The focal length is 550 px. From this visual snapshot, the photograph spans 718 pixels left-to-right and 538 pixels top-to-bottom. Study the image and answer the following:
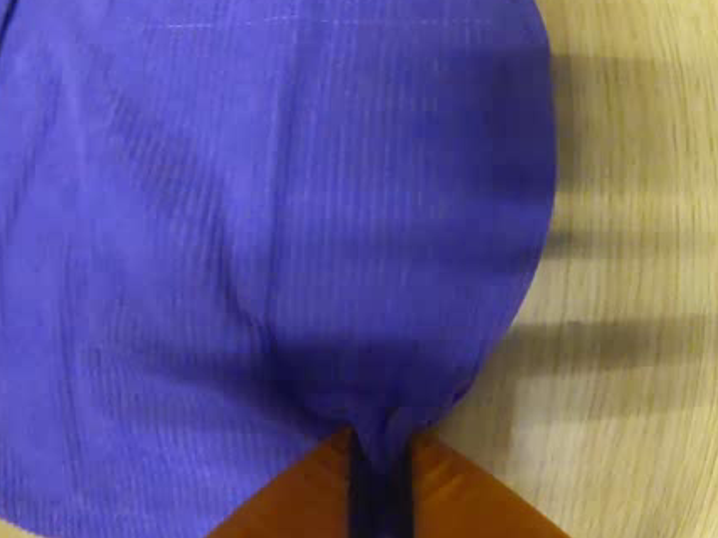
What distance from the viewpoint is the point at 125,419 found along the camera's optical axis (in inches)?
5.58

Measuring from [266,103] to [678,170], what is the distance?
0.386 feet

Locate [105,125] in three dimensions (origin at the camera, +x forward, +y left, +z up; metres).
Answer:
(0.143, 0.076, 0.047)

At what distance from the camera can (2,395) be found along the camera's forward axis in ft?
0.49

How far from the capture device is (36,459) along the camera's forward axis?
5.83 inches

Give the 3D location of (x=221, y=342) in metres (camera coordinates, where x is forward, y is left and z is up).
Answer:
(0.139, 0.036, -0.022)

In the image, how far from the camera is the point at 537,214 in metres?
0.13

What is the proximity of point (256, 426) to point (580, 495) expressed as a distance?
0.310 ft

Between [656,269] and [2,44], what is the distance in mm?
229

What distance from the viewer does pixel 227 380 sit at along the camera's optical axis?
0.14 meters

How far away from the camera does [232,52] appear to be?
0.14 m

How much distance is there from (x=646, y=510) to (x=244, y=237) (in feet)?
0.49

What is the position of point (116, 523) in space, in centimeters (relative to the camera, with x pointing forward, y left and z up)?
(14.6, 7.8, -9.6)

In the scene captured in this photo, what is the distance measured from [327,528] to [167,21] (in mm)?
160

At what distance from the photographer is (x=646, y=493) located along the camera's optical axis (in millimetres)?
132

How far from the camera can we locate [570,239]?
13.4cm

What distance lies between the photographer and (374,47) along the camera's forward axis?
0.14 meters
